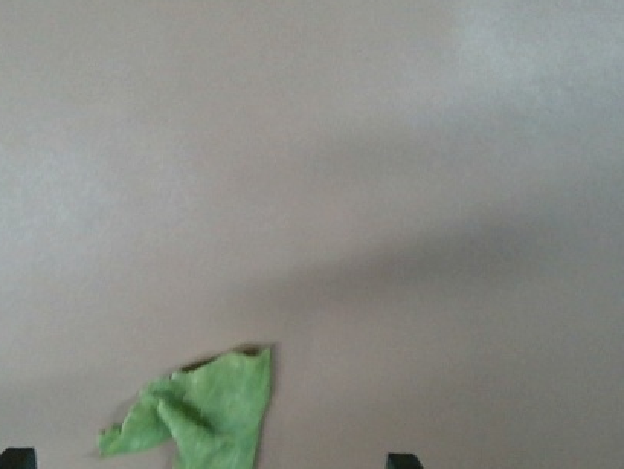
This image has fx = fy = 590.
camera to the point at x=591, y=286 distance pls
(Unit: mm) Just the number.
414
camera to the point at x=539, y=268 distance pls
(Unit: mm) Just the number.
408
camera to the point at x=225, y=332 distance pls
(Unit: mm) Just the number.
384
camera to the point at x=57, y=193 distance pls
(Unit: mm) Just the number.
361
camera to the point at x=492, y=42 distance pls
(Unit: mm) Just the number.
390
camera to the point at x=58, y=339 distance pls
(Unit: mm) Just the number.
369
